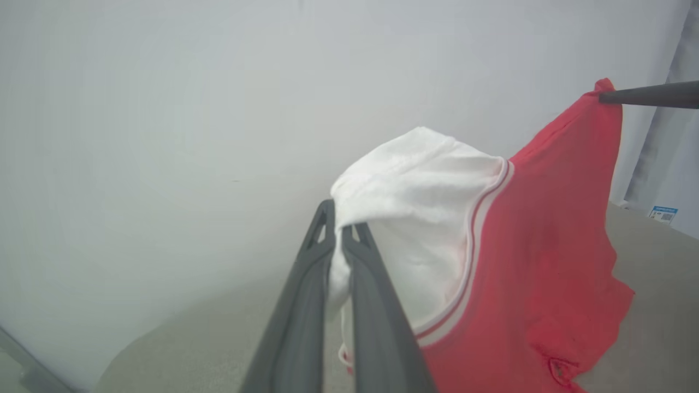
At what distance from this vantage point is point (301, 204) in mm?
630

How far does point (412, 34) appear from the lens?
0.56 metres

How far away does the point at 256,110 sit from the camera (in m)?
0.54

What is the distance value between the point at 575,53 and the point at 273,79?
761mm

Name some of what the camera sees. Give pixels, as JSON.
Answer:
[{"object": "garment", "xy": [534, 262]}, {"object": "small blue label", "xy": [662, 213]}]

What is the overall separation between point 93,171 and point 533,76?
3.307 ft

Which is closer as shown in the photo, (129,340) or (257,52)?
(257,52)

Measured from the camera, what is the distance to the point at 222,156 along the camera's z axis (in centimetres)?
55.3

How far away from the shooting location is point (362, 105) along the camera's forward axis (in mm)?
586

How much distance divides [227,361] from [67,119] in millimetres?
518

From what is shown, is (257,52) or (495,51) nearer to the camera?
(257,52)

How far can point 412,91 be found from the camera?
1.974 feet

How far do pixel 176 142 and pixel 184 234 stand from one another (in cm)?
20.5

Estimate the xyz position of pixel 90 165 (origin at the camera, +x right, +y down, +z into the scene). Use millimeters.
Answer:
(-503, -41, 499)

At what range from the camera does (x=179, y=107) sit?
50.5 centimetres

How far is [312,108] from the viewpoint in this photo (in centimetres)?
56.3

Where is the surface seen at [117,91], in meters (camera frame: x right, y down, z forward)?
(-0.423, -0.173, 0.471)
